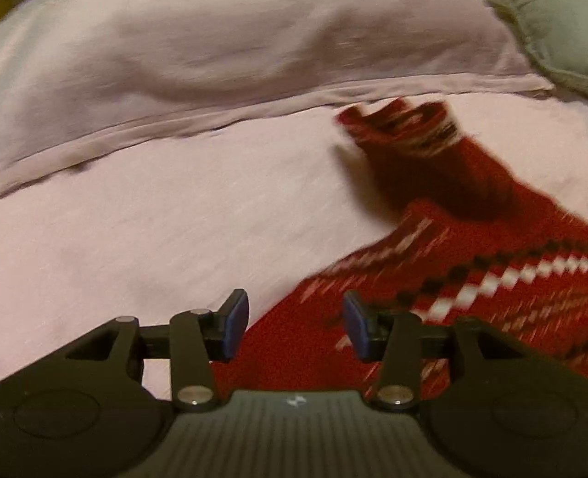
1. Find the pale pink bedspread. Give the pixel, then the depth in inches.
(142, 234), 9.6 inches
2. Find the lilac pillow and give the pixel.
(234, 36)
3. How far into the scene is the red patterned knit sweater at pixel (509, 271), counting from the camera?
8.8 inches
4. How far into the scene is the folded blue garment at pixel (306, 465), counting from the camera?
No folded blue garment in view
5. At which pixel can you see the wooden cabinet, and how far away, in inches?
Wooden cabinet not found
